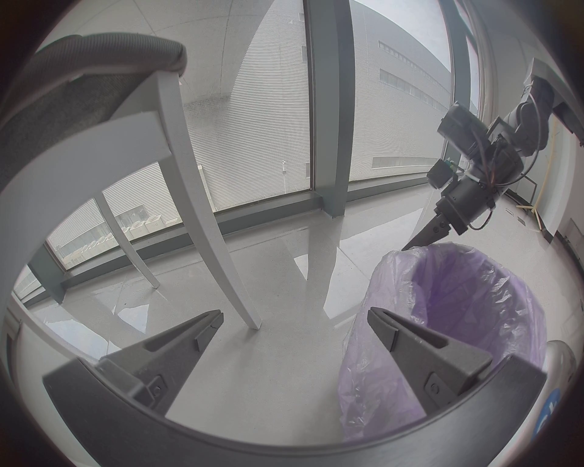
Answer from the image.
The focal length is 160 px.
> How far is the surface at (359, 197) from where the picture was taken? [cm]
73 centimeters
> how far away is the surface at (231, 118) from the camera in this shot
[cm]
43 centimeters
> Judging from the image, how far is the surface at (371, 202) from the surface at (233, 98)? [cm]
72 centimeters
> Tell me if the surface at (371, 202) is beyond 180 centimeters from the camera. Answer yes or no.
no
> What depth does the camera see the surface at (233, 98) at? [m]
0.39 meters
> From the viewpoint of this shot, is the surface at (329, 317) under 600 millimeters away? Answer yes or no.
yes
